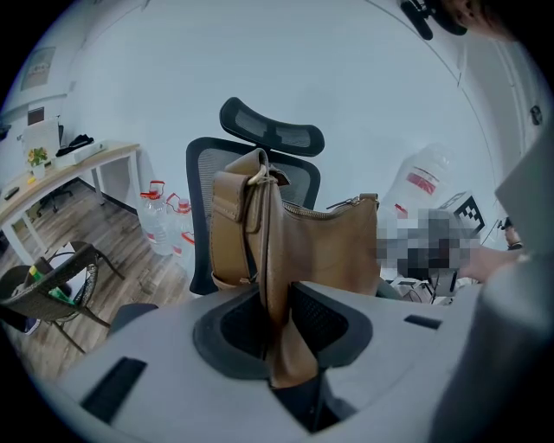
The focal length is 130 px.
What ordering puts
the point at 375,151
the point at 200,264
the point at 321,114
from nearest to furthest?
the point at 200,264 → the point at 321,114 → the point at 375,151

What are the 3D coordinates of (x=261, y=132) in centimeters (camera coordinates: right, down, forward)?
(-5.2, -28.2, 37.2)

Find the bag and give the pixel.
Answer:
(333, 247)

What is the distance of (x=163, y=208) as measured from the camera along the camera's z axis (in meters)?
0.645

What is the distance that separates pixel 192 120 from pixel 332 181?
33.71 inches

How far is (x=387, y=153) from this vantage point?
0.590m

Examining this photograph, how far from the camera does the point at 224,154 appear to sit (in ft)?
1.353

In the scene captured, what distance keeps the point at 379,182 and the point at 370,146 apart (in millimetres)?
238

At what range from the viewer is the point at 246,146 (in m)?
0.441

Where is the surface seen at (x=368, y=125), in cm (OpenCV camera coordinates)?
(48.4, -51.4, 52.5)

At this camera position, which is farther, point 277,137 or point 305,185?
point 305,185

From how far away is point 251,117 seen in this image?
0.350 metres

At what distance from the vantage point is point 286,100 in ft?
1.663

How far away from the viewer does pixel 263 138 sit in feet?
1.219

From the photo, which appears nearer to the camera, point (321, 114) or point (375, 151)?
point (321, 114)

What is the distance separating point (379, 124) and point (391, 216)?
54.1cm

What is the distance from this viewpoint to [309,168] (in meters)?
0.549

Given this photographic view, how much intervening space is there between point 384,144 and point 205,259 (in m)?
1.034
